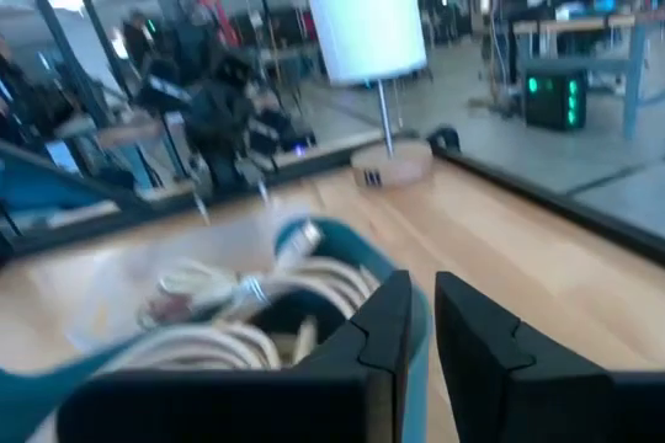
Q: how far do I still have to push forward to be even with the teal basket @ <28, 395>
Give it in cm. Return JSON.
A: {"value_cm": 12.2}
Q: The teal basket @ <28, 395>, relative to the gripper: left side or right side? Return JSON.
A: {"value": "left"}
